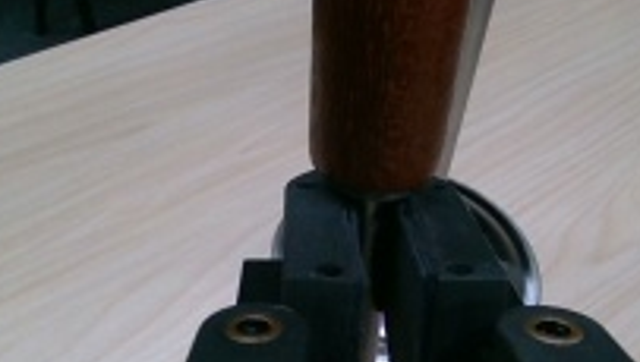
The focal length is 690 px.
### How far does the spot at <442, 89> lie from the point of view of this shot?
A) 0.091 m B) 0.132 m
A

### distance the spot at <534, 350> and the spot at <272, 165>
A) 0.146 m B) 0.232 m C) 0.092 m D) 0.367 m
D

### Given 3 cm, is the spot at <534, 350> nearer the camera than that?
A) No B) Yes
A

